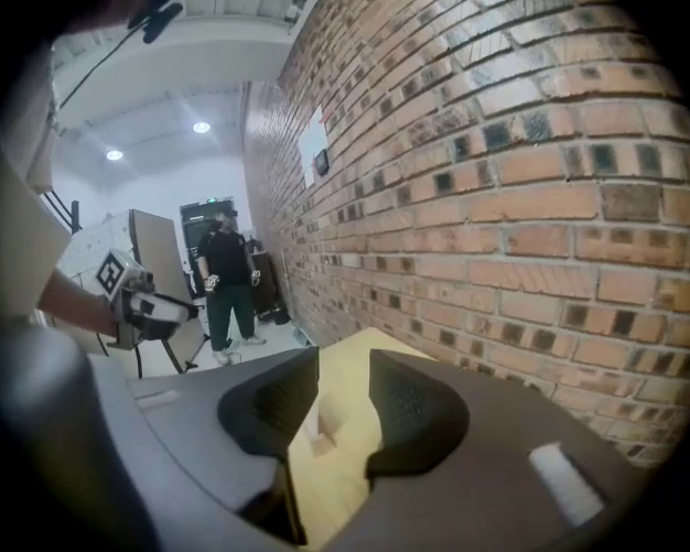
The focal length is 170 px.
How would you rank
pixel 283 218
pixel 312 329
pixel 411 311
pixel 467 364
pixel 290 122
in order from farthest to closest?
pixel 312 329, pixel 283 218, pixel 290 122, pixel 411 311, pixel 467 364

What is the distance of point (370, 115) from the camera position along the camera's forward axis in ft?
1.16

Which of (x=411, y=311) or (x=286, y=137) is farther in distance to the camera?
(x=286, y=137)

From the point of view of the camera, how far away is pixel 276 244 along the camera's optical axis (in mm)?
1871

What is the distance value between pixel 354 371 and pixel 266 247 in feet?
8.91

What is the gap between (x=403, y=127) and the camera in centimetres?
29.7

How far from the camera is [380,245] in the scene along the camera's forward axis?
49.1 centimetres

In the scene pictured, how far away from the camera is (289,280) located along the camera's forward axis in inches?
68.02

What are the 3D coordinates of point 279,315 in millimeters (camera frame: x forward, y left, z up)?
(2262, 932, -570)

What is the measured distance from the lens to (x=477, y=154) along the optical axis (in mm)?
206

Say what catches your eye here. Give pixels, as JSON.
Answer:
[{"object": "holder", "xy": [323, 433]}]

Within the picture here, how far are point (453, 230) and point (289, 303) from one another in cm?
198.9

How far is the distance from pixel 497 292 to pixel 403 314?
0.894 feet

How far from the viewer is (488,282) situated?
0.27 m

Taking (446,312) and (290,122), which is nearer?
(446,312)

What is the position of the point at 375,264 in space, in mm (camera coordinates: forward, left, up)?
(537, -99, 36)

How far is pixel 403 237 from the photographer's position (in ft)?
1.35

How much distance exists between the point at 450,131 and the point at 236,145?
634.8 cm
